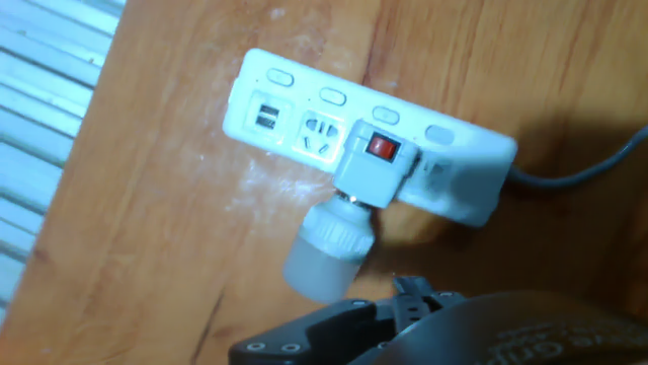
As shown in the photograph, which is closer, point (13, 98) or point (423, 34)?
point (423, 34)

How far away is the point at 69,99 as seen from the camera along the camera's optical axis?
0.388 meters

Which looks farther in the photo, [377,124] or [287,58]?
[287,58]

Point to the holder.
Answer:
(373, 166)

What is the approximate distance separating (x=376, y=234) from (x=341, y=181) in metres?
0.108

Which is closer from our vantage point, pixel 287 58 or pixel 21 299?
pixel 287 58

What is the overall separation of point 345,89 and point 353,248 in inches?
4.82

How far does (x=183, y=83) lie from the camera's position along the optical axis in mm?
380

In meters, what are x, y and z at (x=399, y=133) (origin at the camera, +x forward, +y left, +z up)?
(0.339, -0.051, 0.038)

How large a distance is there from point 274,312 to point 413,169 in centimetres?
16.7

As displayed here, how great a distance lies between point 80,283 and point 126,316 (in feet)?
0.159

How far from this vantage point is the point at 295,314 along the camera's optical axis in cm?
38.5

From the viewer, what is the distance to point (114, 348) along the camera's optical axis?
1.291 ft

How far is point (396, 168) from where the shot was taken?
0.915 feet

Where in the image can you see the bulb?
(327, 248)

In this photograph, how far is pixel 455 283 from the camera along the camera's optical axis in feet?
1.236

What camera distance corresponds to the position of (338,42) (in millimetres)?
368

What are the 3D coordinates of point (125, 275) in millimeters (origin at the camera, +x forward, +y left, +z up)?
(391, 175, -77)

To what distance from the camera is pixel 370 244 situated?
296 mm

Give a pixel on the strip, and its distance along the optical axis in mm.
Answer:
[295, 101], 343 mm
